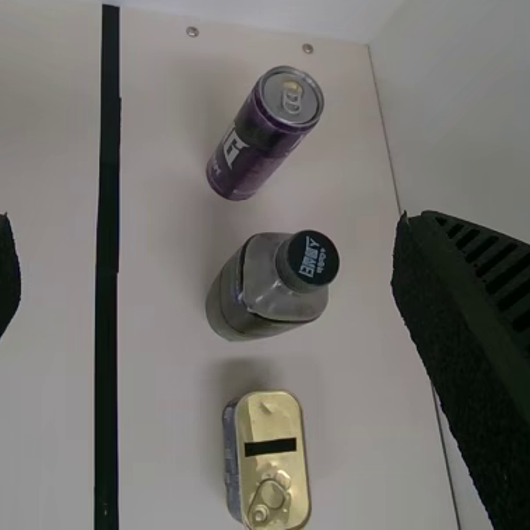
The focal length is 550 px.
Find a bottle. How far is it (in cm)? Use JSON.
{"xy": [270, 288], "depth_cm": 37.8}
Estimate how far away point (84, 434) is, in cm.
42.5
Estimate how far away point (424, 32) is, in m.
0.59
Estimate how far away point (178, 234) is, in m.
0.51
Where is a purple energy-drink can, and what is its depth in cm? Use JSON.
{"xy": [280, 111], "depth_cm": 41.8}
